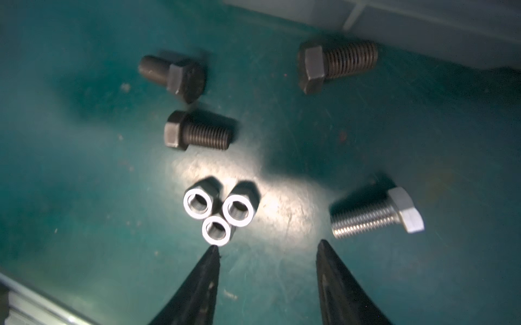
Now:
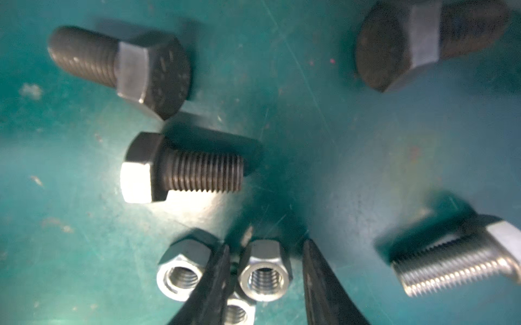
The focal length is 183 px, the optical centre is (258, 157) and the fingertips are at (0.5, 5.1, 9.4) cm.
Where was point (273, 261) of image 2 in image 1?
[243, 197]
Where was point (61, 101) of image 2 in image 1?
[138, 93]
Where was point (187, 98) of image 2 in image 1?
[201, 93]
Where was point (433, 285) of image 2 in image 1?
[351, 230]
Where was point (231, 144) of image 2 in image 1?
[225, 122]
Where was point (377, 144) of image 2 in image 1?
[317, 129]
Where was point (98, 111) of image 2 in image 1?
[156, 99]
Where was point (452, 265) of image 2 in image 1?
[365, 218]
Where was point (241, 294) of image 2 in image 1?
[222, 215]
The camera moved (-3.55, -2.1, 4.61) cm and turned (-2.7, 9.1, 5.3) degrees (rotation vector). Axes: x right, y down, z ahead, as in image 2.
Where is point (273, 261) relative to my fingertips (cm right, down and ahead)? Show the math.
Same point in image 1: (243, 197)
Lens distortion: small
Without the rotation = (243, 197) rotated by (2.7, -9.1, -5.3) degrees = (217, 191)
Disparity in y = 191 − 261 = -70 px
Pixels from centre = 191 − 157 = 34 px
Depth = (focal length × move down − pixels from centre × move ahead) ÷ disparity = (183 × (-2.1) − 34 × 4.61) ÷ (-70) = (-384.3 − 156.74) ÷ (-70) = -541.04 ÷ (-70) = 7.7 cm
Right of the camera ≈ 0.6 cm
Down from the camera ≈ 4.1 cm
Offset = (right, down, depth) − fingertips = (0.6, 4.1, 7.7) − (0.5, 5.1, 9.4) = (0.1, -1.0, -1.7) cm
Would the fingertips close on that exact spot? maybe
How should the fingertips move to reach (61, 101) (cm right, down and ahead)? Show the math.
Same point in image 1: (138, 93)
Lens distortion: small, but non-square pixels can throw off triangulation
Depth ≈ 7.6 cm
Right of the camera = (x − centre x) × depth ÷ focal length = (61 − 258) × 7.6 ÷ 183 = -8.2 cm
Down from the camera = (y − centre y) × depth ÷ focal length = (101 − 157) × 7.6 ÷ 183 = -2.3 cm
Offset = (right, down, depth) − fingertips = (-8.2, -2.3, 7.6) − (0.5, 5.1, 9.4) = (-8.7, -7.4, -1.8) cm
Would the fingertips close on that exact spot? no
